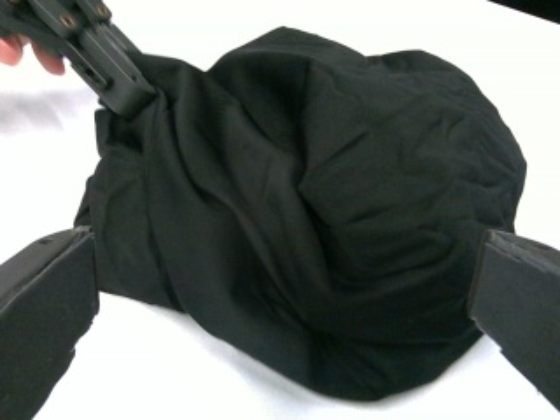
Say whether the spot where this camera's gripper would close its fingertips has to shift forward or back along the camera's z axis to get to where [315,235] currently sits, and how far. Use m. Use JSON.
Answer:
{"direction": "forward", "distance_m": 0.031}

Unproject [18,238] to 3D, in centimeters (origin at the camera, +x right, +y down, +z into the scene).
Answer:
(-13.6, 1.5, 18.5)

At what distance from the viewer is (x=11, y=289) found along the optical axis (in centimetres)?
5.8

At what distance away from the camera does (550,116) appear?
251 millimetres

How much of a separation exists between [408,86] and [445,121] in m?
0.024

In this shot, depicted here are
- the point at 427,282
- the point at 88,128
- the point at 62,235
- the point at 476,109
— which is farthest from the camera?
the point at 88,128

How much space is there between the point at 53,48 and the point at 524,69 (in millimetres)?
303

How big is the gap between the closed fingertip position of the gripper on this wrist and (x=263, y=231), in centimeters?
3.3

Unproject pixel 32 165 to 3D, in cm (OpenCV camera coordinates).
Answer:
(-15.0, -2.7, 21.7)

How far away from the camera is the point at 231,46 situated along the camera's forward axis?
0.298 meters

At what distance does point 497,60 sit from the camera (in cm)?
28.9

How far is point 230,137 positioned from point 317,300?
0.256 feet

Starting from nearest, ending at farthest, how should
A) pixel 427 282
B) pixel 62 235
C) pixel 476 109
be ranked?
pixel 62 235
pixel 427 282
pixel 476 109

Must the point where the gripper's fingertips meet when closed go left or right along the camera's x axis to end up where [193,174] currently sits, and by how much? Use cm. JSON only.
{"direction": "left", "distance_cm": 3.4}

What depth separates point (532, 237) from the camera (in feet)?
0.639

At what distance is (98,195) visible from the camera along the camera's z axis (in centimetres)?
17.1

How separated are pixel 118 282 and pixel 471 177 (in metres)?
0.153

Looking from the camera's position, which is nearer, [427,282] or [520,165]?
[427,282]

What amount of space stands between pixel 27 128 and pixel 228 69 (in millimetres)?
148

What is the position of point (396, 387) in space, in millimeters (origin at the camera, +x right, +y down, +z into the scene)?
(43, 66, 146)

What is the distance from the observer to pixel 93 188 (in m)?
0.177

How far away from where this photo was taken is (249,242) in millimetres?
146

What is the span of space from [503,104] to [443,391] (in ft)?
0.631

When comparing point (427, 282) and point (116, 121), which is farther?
point (116, 121)

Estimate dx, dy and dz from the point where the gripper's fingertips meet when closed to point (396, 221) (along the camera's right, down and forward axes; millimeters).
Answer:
(43, -2, 27)

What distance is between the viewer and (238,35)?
308 millimetres

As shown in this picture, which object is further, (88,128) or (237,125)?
(88,128)
